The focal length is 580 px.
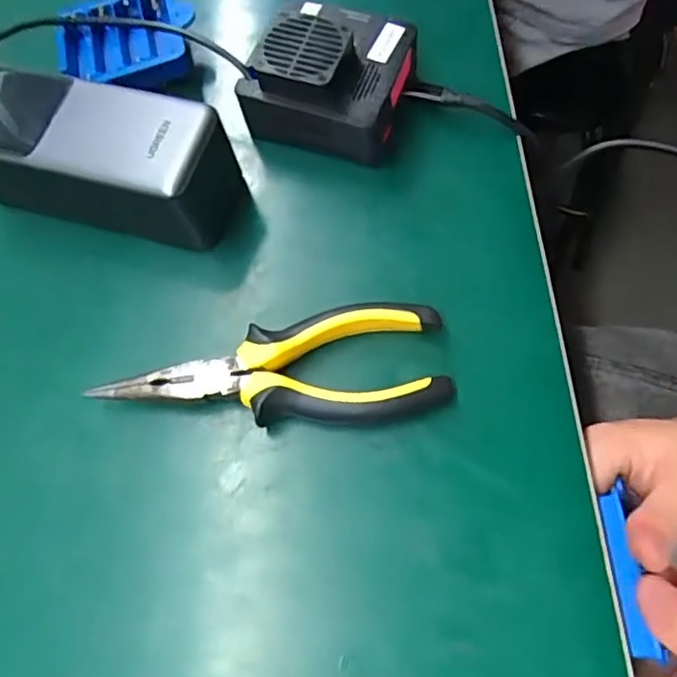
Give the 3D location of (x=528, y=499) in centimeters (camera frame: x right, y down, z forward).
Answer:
(8.0, 6.8, 24.0)

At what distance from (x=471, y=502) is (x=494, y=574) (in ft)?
0.096

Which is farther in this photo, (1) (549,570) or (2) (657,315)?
(2) (657,315)

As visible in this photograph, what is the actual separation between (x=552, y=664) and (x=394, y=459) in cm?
9.8

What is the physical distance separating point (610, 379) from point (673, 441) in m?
0.188

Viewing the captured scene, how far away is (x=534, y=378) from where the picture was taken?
264mm

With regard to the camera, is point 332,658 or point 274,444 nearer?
point 332,658

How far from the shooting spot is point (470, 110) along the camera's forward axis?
30.6 centimetres

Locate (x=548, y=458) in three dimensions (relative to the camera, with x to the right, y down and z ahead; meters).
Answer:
(0.090, 0.051, 0.244)

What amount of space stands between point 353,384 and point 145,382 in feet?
0.302

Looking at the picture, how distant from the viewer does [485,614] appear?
0.228 metres

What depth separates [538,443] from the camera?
0.246m

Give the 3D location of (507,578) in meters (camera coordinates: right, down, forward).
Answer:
(0.068, 0.097, 0.231)

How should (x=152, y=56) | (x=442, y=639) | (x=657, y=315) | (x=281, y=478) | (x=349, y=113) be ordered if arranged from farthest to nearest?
(x=657, y=315), (x=152, y=56), (x=349, y=113), (x=281, y=478), (x=442, y=639)

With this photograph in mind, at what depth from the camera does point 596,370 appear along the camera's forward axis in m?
0.457

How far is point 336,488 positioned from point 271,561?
40mm

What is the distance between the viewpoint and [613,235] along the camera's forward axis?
1.083 metres

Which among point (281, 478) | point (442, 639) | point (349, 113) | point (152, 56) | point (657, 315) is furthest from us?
point (657, 315)

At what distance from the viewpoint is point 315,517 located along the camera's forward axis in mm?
249

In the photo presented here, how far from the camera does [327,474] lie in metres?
0.254

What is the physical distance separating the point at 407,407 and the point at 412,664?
10.0 centimetres

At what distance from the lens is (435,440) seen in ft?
0.834
